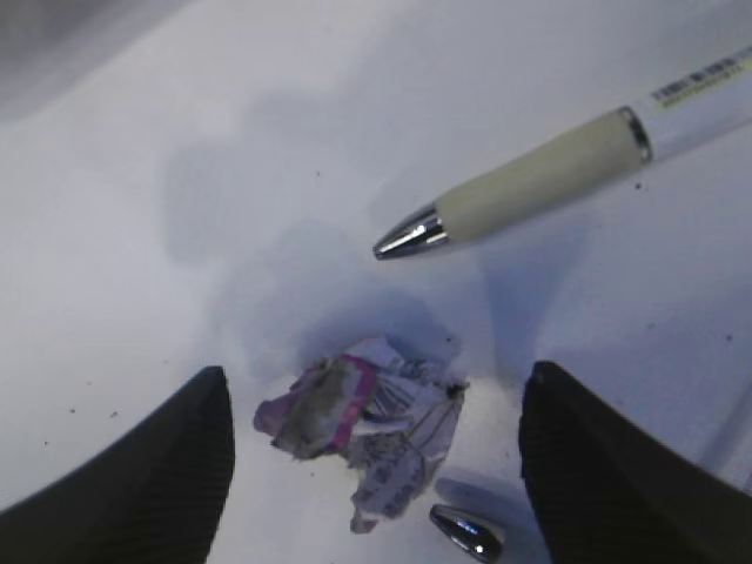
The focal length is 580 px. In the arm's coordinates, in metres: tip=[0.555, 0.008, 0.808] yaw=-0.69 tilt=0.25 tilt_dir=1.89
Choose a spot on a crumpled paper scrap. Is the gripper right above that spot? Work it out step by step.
Crumpled paper scrap: pixel (360, 424)
Going straight down, the gripper lands at: (372, 380)
Gap right in the picture ~ 0.000 m
Gap up in the picture ~ -0.004 m
Picture right, in the arm's axes = (cos(yaw), sin(yaw)) = (cos(-0.69), sin(-0.69)) = (0.771, -0.637)
Picture up, in the arm's axes = (-sin(yaw), cos(yaw)) = (0.637, 0.771)
Move = gap right * picture right + gap up * picture up = 0.000 * (0.771, -0.637) + (-0.004) * (0.637, 0.771) = (-0.003, -0.003) m
New position = tip + move = (0.555, 0.008) + (-0.003, -0.003) = (0.552, 0.005) m
Length of the move = sqrt((-0.003)**2 + (-0.003)**2) = 0.004 m
Lined up (within 0.02 m)? 0.004 < 0.02, so yes
